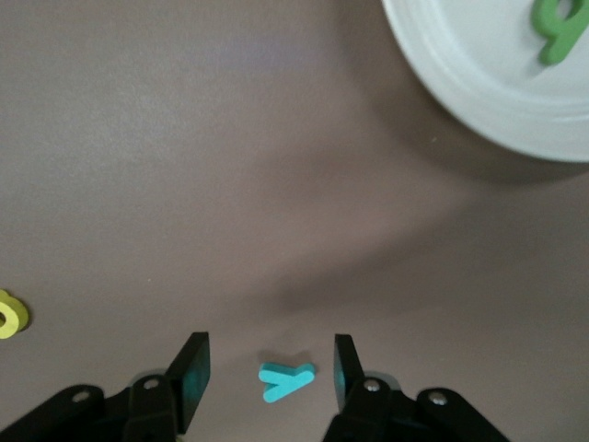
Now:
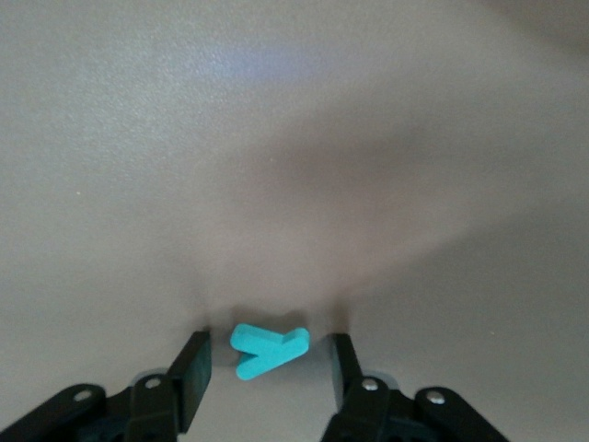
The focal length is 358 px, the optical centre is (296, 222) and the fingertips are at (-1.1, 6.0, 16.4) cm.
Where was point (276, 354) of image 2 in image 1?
[291, 383]
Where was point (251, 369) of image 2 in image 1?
[274, 394]
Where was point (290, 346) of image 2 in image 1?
[301, 377]
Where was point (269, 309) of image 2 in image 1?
[284, 351]
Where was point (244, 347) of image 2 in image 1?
[268, 379]
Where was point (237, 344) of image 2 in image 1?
[263, 378]
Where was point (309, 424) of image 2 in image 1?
[317, 431]
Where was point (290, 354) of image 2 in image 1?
[301, 383]
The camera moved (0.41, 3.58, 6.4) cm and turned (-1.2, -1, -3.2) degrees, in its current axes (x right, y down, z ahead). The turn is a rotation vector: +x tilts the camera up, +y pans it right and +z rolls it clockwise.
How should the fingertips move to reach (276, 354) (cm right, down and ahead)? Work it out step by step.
In image 1: (291, 383)
Lens distortion: small
With the camera's turn undone = (291, 383) rotated by (1.2, 1, 3.2) degrees = (289, 374)
Disparity in y = 374 - 354 = 20 px
Pixels from centre = 374 - 222 = 152 px
Depth = (focal length * move down - pixels from centre * move ahead) / disparity = (358 * 3.58 - 152 * 6.4) / 20 = (1281.64 - 972.8) / 20 = 308.84 / 20 = 15.4 cm
Right of the camera = (x - centre x) * depth / focal length = (276 - 296) * 15.4 / 358 = -0.9 cm
Down from the camera = (y - centre y) * depth / focal length = (354 - 222) * 15.4 / 358 = 5.7 cm
Offset = (right, down, depth) - fingertips = (-0.9, 5.7, 15.4) - (-1.1, 6.0, 16.4) = (0.2, -0.3, -1.0) cm
If I closed now, would that point be between the fingertips? yes
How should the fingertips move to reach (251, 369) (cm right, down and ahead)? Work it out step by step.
In image 1: (274, 394)
Lens distortion: small
With the camera's turn undone = (274, 394) rotated by (1.2, 1, 3.2) degrees = (271, 383)
Disparity in x = 271 - 251 = 20 px
Pixels from centre = 271 - 296 = -25 px
Depth = (focal length * move right - pixels from centre * move ahead) / disparity = (358 * 0.41 - (-25) * 6.4) / 20 = (146.78 - (-160)) / 20 = 306.78 / 20 = 15.3 cm
Right of the camera = (x - centre x) * depth / focal length = (251 - 296) * 15.3 / 358 = -1.9 cm
Down from the camera = (y - centre y) * depth / focal length = (369 - 222) * 15.3 / 358 = 6.3 cm
Offset = (right, down, depth) - fingertips = (-1.9, 6.3, 15.3) - (-1.1, 6.0, 16.4) = (-0.8, 0.3, -1.1) cm
If I closed now, would that point be between the fingertips? yes
